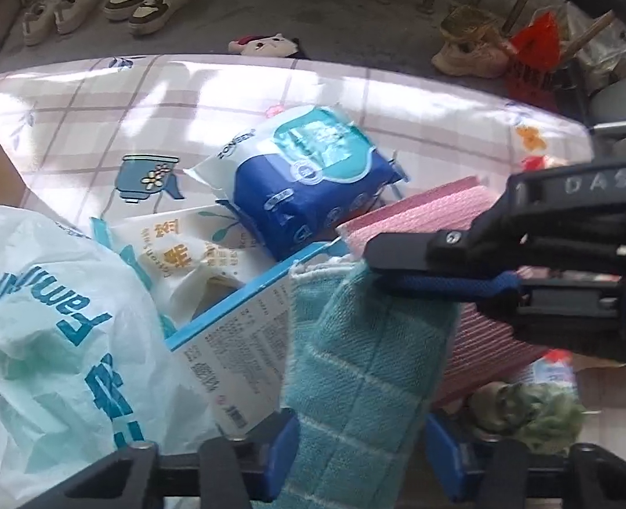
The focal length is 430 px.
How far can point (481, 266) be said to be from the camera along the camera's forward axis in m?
0.14

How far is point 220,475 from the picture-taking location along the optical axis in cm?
8.0

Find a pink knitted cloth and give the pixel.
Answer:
(476, 340)

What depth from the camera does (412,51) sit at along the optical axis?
1.13m

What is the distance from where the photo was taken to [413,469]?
0.25m

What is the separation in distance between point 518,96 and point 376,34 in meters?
0.44

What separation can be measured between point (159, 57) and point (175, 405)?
36.8cm

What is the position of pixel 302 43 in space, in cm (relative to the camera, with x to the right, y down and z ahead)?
(-4.2, -58.3, 109.5)

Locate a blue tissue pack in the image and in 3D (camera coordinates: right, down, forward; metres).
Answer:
[313, 177], at (0.000, -0.048, 0.271)

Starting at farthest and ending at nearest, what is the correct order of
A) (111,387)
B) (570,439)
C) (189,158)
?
(189,158) > (570,439) > (111,387)

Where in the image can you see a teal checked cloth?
[359, 375]

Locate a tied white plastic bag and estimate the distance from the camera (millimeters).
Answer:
(23, 340), 142 millimeters

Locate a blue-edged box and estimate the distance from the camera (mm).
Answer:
[238,340], 229 mm

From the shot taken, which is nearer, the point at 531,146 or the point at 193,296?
the point at 193,296

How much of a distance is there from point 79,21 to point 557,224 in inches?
58.40

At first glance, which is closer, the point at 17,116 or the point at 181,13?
the point at 17,116

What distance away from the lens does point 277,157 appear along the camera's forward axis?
27.0cm

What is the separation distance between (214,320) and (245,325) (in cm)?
1.8

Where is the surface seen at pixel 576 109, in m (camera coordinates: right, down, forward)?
(0.452, -0.278, 0.639)

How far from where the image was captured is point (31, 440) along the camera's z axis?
0.409 ft

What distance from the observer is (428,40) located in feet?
3.83

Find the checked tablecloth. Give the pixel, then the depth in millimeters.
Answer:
(185, 90), 376 millimeters

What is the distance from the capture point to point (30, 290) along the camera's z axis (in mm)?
164
